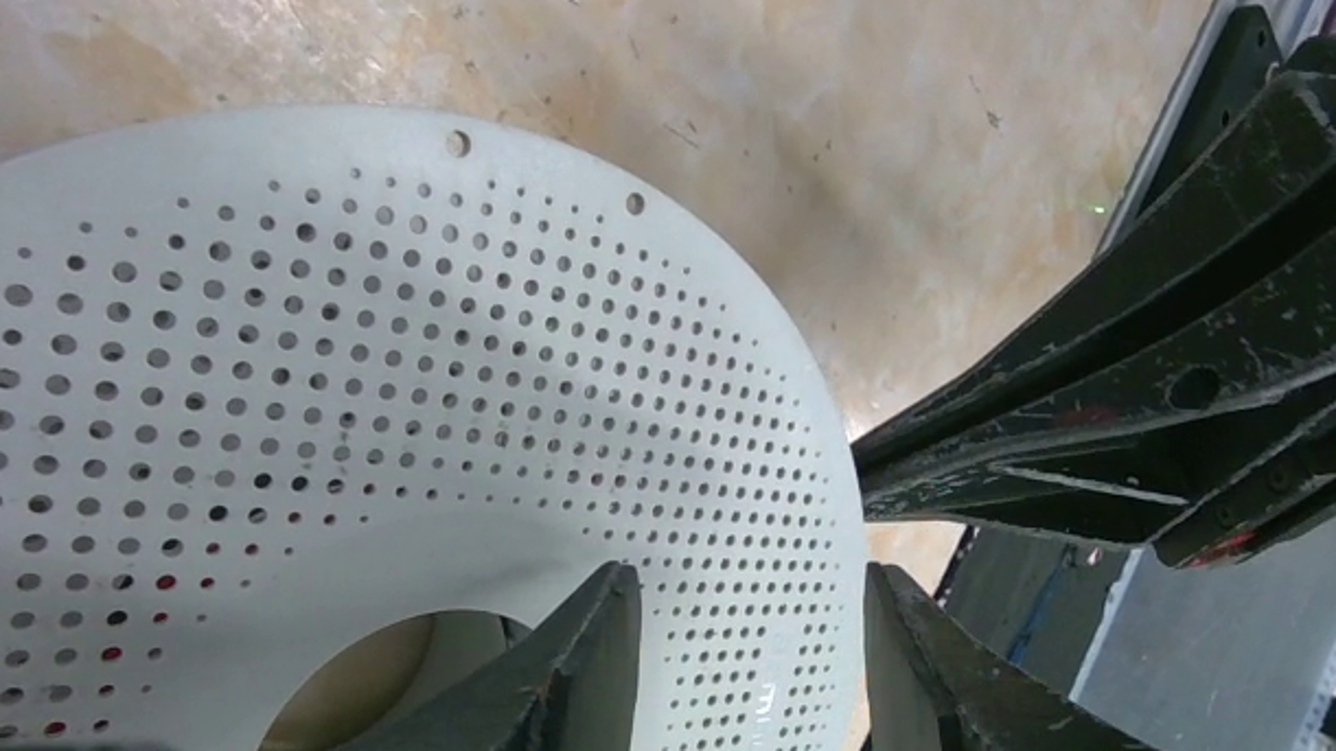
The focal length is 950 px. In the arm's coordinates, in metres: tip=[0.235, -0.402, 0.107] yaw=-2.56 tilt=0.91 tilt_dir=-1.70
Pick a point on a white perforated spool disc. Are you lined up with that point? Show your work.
White perforated spool disc: pixel (294, 371)
Where the gripper would land if lowered straight down: (670, 546)
Error right in the picture ≈ -0.058 m
Error up in the picture ≈ 0.036 m
Picture right, in the arm's axes = (cos(yaw), sin(yaw)) = (cos(-2.56), sin(-2.56)) = (-0.836, -0.549)
Picture up, in the arm's axes = (-sin(yaw), cos(yaw)) = (0.549, -0.836)
Move = error right × picture right + error up × picture up = -0.058 × (-0.836, -0.549) + 0.036 × (0.549, -0.836) = (0.068, 0.002) m
Goal = tip + move = (0.235, -0.402) + (0.068, 0.002) = (0.303, -0.400) m
Distance to move = √(0.068² + 0.002²) = 0.068 m
Lined up (within 0.02 m)? 0.068 ≥ 0.02, so no
